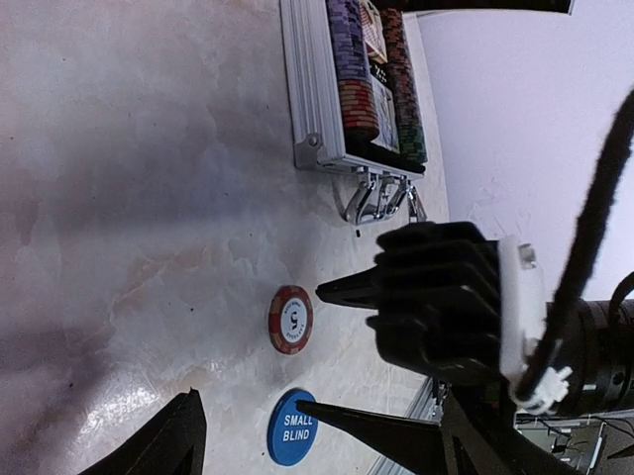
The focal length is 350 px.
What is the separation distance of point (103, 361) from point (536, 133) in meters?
0.814

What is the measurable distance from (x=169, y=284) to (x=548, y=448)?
102.9cm

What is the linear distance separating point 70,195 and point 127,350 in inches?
2.26

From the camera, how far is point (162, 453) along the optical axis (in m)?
0.065

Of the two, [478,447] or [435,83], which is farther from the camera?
[435,83]

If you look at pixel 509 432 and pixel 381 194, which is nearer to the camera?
pixel 509 432

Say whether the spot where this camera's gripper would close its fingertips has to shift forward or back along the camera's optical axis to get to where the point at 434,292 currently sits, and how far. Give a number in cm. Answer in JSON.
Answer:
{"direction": "back", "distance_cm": 2.5}

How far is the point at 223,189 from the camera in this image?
0.157 metres

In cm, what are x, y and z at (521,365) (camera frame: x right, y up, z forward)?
(4.6, -2.9, 6.6)

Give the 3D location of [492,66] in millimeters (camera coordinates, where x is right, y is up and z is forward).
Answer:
(399, 393, 666)

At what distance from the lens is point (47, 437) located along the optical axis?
0.075 metres

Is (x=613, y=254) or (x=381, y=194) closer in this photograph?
(x=381, y=194)

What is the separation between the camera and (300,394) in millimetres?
194

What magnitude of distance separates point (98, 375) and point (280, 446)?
118mm

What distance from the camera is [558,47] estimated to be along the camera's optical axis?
22.74 inches

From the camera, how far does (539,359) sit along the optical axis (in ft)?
0.200

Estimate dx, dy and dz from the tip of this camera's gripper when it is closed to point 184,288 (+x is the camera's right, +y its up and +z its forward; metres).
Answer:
(-0.055, 0.030, 0.040)

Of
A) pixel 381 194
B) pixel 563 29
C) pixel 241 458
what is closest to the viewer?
pixel 241 458

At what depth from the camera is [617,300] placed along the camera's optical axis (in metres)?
0.106

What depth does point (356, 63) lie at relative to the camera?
7.86 inches

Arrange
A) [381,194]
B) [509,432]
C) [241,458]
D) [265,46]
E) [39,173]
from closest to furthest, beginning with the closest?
[509,432] → [39,173] → [241,458] → [265,46] → [381,194]

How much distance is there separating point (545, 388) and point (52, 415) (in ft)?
0.469

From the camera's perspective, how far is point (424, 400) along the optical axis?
46.0cm

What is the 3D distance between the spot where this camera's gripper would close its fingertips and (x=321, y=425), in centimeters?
14.5

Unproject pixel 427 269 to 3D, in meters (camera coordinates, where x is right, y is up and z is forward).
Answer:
(0.024, -0.007, 0.073)

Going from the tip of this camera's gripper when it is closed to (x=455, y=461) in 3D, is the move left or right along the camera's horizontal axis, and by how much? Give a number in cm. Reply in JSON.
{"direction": "right", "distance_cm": 3.8}

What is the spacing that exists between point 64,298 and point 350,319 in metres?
0.206
